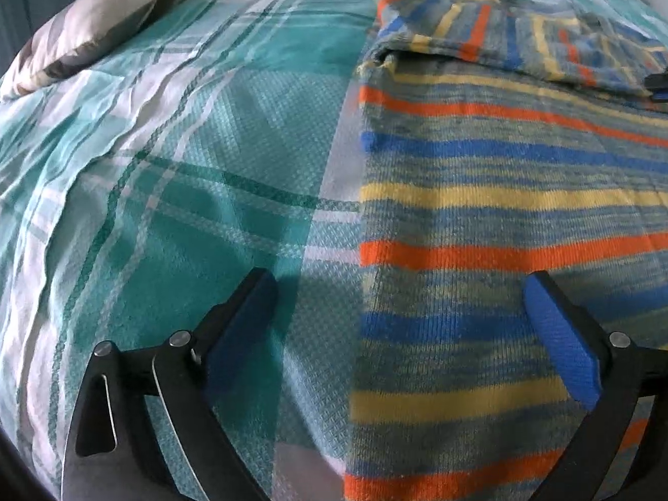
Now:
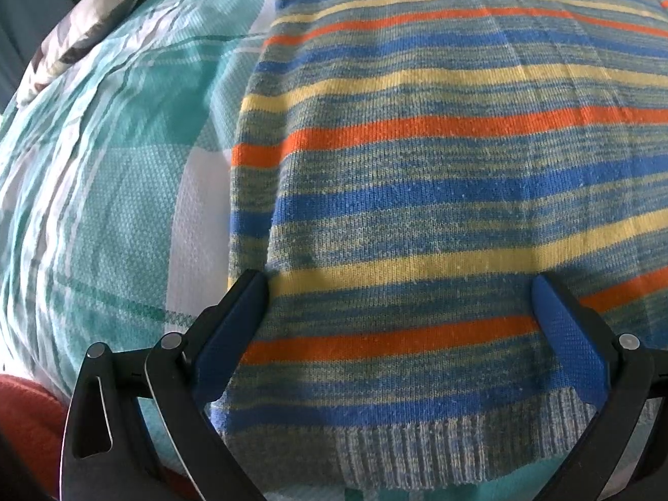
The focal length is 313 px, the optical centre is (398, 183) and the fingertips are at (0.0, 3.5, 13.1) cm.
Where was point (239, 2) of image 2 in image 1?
[296, 103]
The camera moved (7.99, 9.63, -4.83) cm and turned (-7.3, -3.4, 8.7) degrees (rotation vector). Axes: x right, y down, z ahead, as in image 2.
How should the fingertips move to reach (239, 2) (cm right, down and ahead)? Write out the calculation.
Same point in image 1: (296, 103)
Lens distortion: too large to triangulate
Depth by eye ≈ 20.6 cm
Right of the camera ≈ -13.5 cm
Down from the camera ≈ -15.3 cm
Offset = (right, down, depth) - fingertips = (-13.5, -15.3, 20.6) - (0.0, 3.5, 13.1) = (-13.5, -18.8, 7.5) cm
Between the fingers? no
